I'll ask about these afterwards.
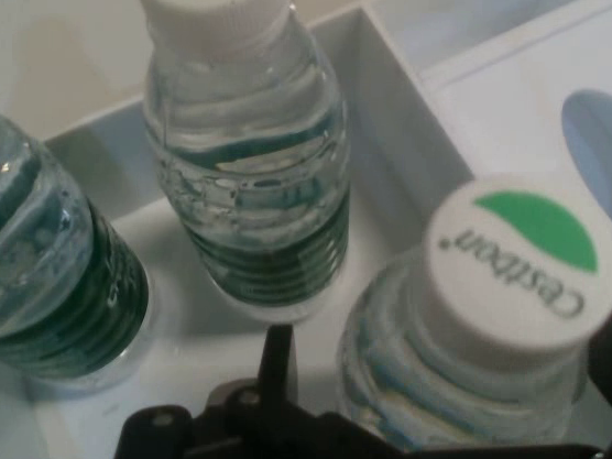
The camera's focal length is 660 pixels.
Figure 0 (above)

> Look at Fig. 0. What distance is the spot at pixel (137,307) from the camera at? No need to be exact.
Approximately 26 cm
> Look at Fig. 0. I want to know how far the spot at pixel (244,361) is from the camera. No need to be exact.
Approximately 29 cm
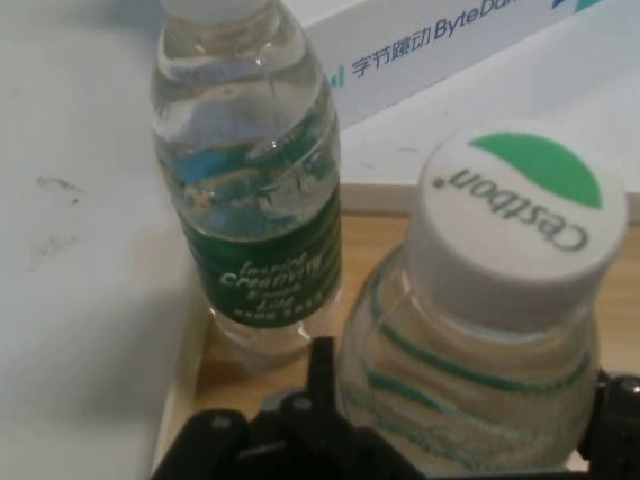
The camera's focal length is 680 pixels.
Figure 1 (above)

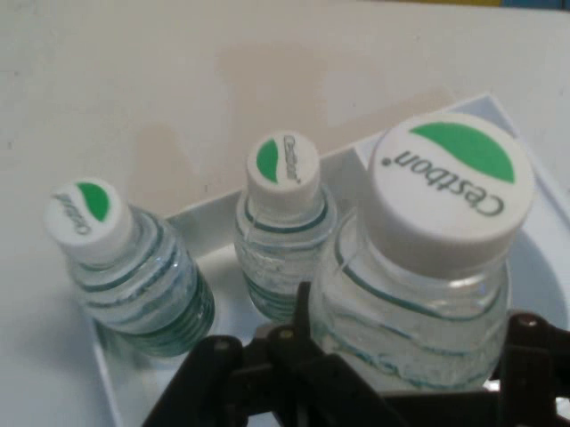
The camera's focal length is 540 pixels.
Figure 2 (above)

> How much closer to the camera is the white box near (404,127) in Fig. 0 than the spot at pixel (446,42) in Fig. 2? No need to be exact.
23 cm
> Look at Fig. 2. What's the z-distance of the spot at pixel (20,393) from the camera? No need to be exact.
Approximately 38 cm
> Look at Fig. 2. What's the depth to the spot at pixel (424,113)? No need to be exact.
Approximately 48 cm
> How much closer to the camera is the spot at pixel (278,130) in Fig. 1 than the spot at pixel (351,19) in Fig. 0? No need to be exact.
8 cm
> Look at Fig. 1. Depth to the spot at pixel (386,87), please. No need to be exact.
Approximately 38 cm
